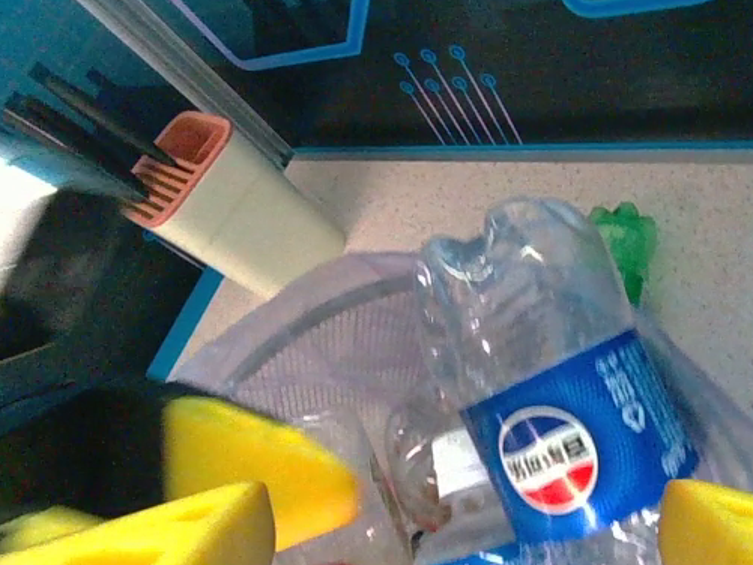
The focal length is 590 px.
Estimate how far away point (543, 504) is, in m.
0.15
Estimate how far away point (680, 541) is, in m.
0.09
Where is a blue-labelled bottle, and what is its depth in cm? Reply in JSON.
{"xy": [579, 388], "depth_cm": 14.6}
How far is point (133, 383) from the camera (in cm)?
17.3
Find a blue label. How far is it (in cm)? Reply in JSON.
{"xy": [582, 444], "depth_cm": 14.3}
